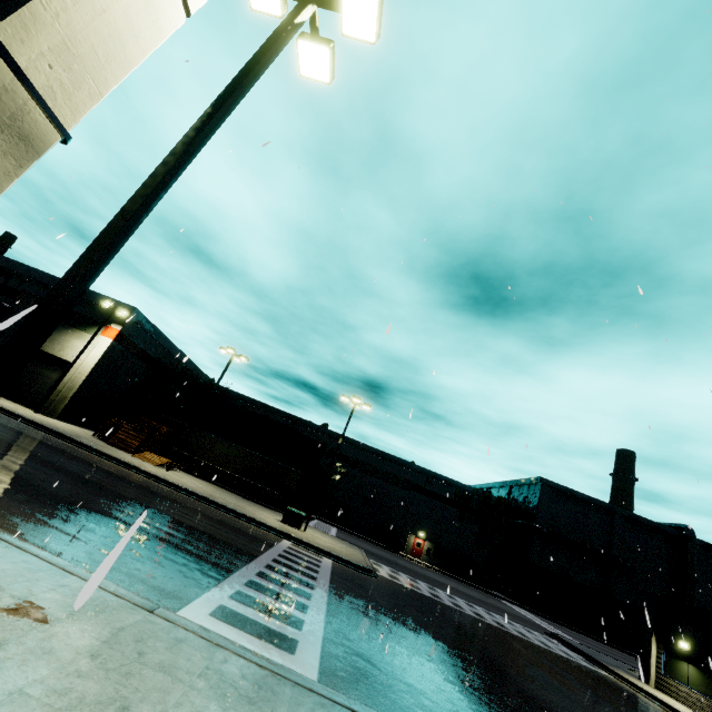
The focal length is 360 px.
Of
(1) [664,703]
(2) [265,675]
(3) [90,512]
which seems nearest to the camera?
(2) [265,675]

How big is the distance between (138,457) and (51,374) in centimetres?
1252

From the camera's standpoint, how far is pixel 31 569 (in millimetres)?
5496

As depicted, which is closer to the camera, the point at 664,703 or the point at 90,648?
the point at 90,648

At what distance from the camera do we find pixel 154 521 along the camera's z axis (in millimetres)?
12219

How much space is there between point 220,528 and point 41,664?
12715mm

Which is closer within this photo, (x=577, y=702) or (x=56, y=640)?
(x=56, y=640)

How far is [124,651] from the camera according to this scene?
14.8 feet

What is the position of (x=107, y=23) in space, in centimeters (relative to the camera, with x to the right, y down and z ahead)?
(-268, -357, 383)

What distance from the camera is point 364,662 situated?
315 inches

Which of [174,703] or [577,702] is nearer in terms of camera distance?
[174,703]

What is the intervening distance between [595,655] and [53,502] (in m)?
33.1

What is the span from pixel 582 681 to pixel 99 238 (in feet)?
77.2

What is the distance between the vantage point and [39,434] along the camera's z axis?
19.9m

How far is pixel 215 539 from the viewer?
43.8 feet

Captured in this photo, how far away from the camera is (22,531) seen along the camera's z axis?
731 cm

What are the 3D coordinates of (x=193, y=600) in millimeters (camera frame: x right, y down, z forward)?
(-3421, 5126, 7473)

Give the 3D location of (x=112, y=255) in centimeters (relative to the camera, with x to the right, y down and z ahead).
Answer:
(-274, -114, 402)

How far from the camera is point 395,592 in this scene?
18016 mm

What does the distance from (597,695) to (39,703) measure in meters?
19.8

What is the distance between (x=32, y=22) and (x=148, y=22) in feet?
4.77

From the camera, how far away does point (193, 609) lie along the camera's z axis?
7082 mm

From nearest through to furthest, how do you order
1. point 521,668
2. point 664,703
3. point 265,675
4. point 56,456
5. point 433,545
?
point 265,675, point 521,668, point 56,456, point 664,703, point 433,545
